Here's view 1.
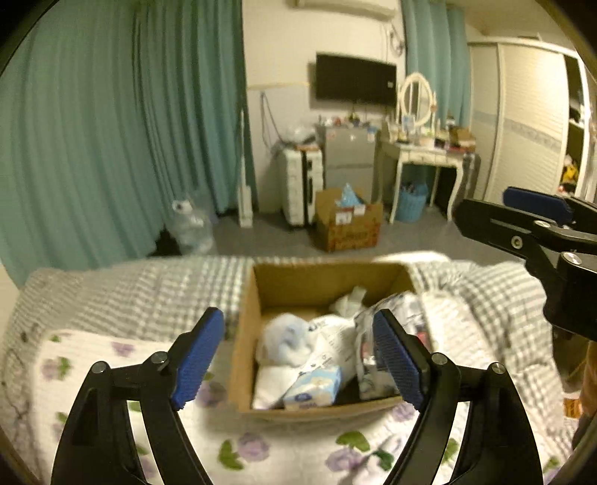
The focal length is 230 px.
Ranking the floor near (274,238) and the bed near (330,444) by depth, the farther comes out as the floor.
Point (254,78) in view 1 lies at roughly 1.40 m from the camera.
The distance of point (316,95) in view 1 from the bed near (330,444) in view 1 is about 1.94 m.
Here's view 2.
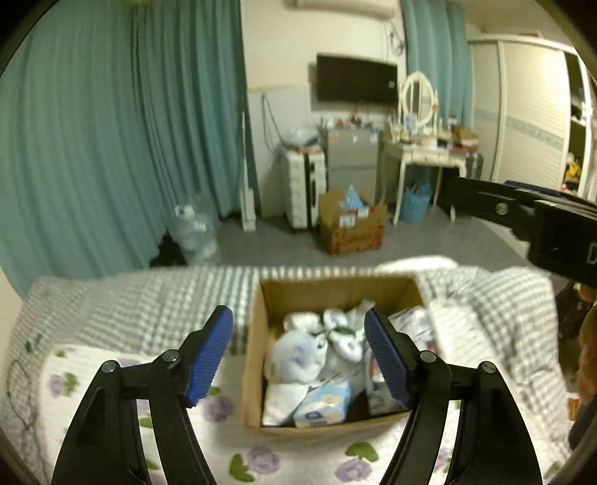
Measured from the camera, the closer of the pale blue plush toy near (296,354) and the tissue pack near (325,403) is the tissue pack.
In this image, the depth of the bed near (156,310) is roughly 0.36 m.
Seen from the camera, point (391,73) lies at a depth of 1.36 m.
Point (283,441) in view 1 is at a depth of 0.22 m.
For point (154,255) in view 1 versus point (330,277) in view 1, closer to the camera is point (330,277) in view 1.
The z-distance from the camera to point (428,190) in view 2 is 1.74 m.
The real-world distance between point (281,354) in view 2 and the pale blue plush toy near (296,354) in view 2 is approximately 0.02 m.
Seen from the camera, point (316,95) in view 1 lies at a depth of 1.49 m.
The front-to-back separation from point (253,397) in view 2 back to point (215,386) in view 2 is 0.08 m.
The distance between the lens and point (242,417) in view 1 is 0.24 m.
